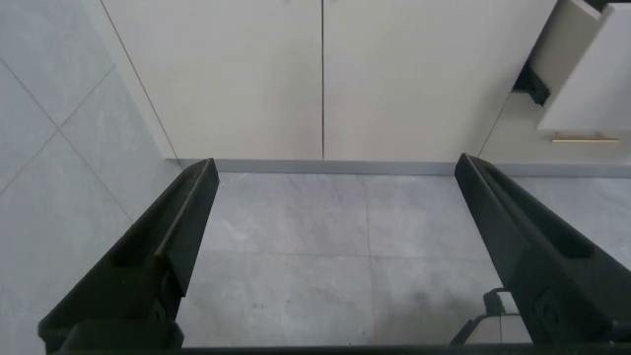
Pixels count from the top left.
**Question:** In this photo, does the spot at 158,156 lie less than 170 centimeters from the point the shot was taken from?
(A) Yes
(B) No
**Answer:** (A)

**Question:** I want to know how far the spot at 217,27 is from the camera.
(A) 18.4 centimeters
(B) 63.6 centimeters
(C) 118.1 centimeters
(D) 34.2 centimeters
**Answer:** (B)

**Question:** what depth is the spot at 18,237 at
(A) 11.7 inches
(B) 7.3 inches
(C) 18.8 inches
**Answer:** (C)

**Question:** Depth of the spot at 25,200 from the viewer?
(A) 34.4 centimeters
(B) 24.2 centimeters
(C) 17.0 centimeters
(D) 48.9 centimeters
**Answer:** (D)

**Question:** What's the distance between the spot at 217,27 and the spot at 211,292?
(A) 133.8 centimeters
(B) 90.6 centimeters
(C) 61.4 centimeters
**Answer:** (C)

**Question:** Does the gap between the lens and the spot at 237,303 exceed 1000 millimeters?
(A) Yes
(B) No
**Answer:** (B)

